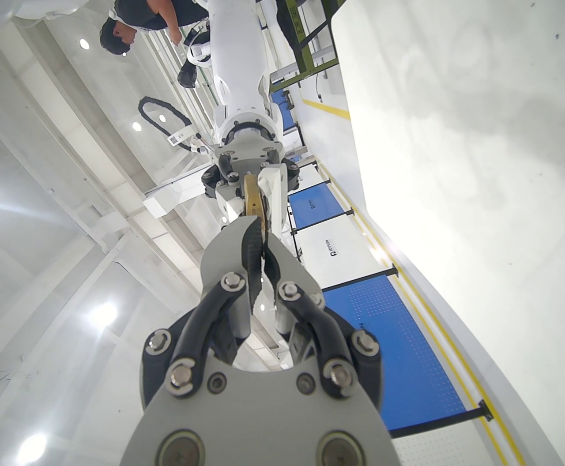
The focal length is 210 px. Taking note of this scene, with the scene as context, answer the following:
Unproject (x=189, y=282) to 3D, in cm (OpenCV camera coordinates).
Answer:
(-160.6, 97.5, 432.6)

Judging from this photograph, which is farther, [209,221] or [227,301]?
[209,221]

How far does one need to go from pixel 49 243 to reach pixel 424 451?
4.02 metres

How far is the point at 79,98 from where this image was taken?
311.6 cm

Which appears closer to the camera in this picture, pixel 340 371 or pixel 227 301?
pixel 340 371

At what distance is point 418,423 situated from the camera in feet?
4.68

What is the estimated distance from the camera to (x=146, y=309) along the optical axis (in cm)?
328.6

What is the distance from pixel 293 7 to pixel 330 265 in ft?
8.55

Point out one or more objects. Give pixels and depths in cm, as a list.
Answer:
- lock (252,199): 13.6 cm

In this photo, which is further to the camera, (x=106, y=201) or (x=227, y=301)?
(x=106, y=201)

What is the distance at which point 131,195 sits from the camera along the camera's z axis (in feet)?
11.06

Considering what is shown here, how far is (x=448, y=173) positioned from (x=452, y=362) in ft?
6.96

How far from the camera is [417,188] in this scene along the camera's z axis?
408 mm

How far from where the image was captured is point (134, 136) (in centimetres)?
405.9

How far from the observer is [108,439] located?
225.6cm

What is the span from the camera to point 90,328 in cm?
246.1

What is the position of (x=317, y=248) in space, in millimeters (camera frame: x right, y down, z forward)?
(779, 200, 3265)

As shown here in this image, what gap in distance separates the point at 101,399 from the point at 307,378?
3.59m
